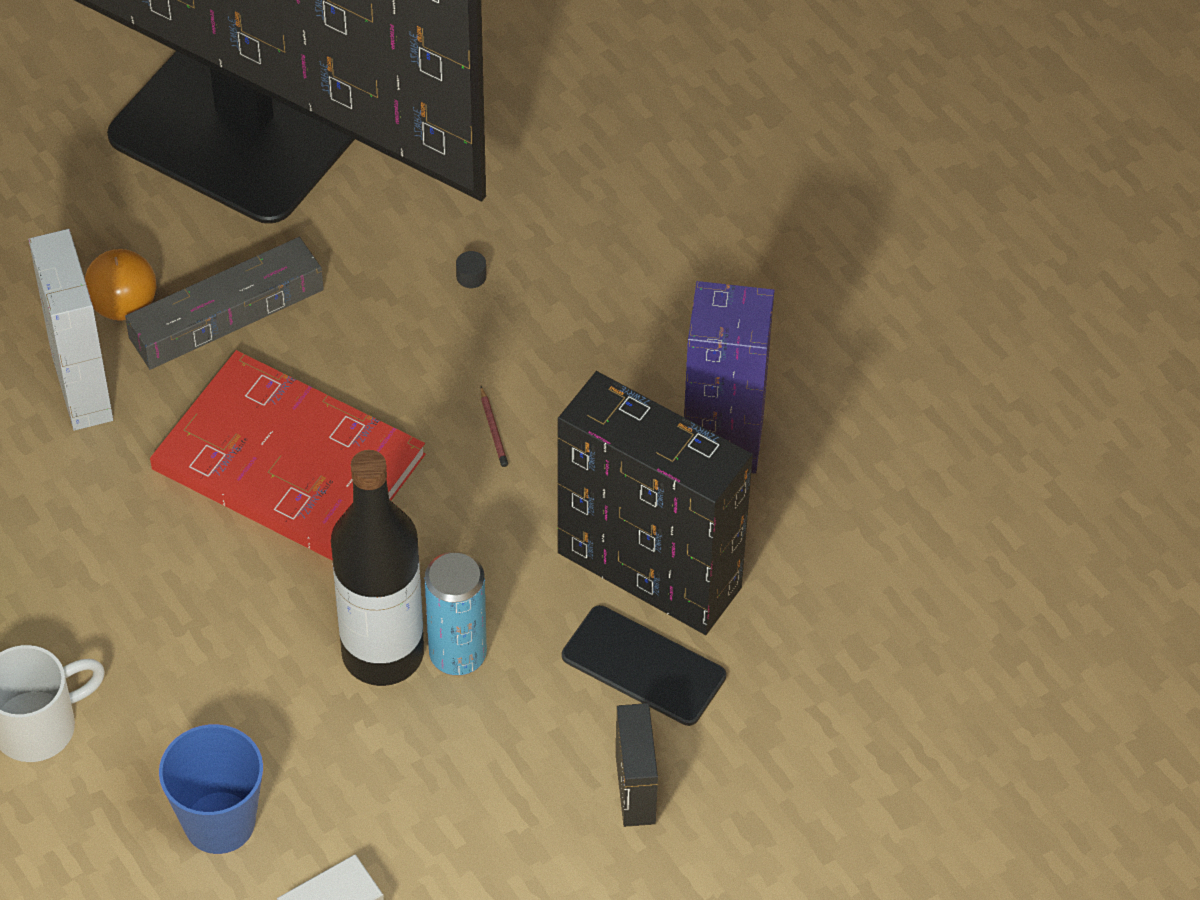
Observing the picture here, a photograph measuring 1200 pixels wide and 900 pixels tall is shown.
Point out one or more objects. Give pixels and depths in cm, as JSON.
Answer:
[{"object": "phone", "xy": [644, 665], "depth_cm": 316.9}, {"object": "mug", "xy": [39, 701], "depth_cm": 314.5}]

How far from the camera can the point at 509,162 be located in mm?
3516

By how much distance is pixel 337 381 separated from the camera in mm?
3358

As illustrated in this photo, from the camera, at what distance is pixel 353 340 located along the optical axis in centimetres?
338.6

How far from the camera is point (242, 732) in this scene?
9.920 feet

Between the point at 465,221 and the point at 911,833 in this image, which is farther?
the point at 465,221

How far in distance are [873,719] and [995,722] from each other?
0.111 meters

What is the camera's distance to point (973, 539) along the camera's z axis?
10.700ft

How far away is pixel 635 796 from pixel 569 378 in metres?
0.498

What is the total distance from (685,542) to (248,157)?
27.70 inches

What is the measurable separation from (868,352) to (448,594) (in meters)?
0.557

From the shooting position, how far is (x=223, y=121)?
3530 mm

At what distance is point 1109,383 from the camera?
3.367 m

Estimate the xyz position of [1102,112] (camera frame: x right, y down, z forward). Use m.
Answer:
(0.516, -0.346, 3.563)

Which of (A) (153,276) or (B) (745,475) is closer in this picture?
(B) (745,475)

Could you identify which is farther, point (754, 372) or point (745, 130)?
point (745, 130)

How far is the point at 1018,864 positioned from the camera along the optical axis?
10.058 ft

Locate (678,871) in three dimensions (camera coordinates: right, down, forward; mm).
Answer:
(69, 371, 3058)
